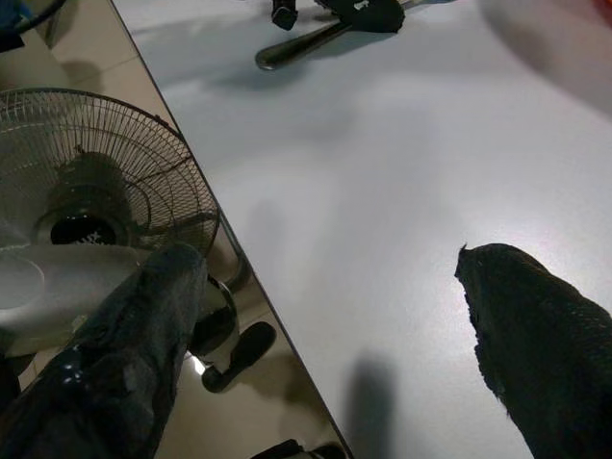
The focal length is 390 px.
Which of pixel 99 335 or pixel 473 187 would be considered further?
pixel 473 187

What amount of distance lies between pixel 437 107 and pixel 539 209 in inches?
2.83

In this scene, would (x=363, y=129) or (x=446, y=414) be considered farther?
(x=363, y=129)

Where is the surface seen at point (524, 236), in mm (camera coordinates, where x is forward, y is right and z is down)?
(165, 93, 3)

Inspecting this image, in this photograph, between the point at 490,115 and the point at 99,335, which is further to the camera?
the point at 490,115

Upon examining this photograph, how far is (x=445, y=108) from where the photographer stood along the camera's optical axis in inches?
7.91

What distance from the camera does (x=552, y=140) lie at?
18.5cm

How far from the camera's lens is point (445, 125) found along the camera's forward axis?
0.196 metres

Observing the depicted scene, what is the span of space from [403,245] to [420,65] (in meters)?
0.111

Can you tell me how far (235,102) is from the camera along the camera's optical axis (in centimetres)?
21.9

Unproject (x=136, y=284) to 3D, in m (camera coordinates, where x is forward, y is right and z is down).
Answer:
(0.075, -0.033, 0.011)

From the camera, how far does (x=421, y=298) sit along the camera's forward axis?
158 millimetres

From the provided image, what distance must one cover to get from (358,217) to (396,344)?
0.191 feet

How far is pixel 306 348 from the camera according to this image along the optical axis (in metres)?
0.154

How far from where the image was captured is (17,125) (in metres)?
0.514

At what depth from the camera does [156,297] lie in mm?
74

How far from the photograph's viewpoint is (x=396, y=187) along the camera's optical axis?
0.603ft

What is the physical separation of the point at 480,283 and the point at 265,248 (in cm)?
10.6

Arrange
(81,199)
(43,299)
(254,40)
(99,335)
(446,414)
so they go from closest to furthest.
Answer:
(99,335), (446,414), (254,40), (43,299), (81,199)

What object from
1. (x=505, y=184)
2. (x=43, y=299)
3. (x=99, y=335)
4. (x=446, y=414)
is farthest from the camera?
(x=43, y=299)

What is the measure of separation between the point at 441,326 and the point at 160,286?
0.114 metres

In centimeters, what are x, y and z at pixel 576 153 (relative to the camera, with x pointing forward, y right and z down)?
(18.1, 12.7, -3.6)

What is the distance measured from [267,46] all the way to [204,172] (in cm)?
9.5
